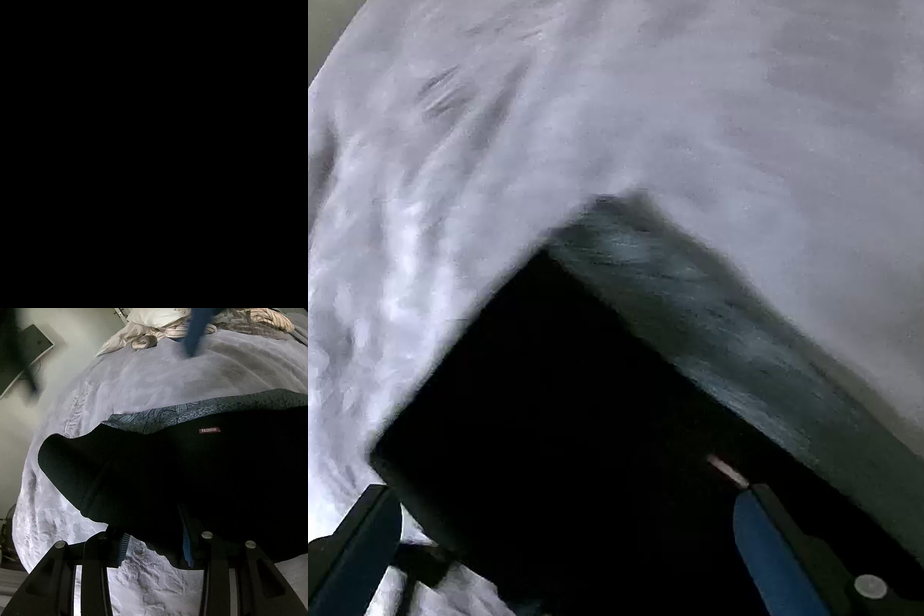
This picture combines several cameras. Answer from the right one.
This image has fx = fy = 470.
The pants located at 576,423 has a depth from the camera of 21.5 centimeters.
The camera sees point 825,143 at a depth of 21.3 centimeters.
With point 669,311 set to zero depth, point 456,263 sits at 5.5 centimeters.
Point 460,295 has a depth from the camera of 26.4 centimeters.
